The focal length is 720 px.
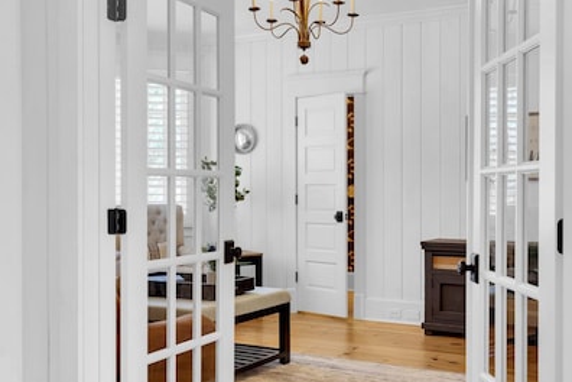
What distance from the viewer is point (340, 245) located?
22.3ft

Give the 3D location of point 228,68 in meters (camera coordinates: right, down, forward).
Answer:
(-0.24, -0.51, 3.01)

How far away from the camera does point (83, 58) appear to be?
2.37 meters

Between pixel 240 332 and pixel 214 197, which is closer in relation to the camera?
pixel 214 197

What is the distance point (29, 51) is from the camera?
2.49 metres

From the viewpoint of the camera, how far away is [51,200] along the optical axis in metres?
2.44

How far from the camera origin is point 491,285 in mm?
2276

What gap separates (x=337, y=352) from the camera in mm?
5248

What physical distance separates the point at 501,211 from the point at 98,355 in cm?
140

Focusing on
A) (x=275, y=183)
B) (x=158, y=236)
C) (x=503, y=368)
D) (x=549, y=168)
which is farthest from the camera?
(x=275, y=183)

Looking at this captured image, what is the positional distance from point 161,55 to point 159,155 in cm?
36

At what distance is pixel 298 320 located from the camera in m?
6.62

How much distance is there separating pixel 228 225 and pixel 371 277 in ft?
12.6

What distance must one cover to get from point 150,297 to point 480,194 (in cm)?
121

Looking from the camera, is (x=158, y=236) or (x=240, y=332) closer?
(x=158, y=236)

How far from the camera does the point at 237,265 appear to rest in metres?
6.78

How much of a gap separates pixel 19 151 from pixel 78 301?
0.57m

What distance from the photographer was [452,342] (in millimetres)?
5590

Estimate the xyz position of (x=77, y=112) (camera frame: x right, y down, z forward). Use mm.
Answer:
(-684, -258, 2369)

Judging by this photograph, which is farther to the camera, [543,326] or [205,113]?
[205,113]

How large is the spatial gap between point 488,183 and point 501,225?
176 mm

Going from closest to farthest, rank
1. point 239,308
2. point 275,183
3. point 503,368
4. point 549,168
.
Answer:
point 549,168, point 503,368, point 239,308, point 275,183

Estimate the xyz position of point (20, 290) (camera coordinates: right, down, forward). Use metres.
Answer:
(-0.92, 0.34, 2.50)
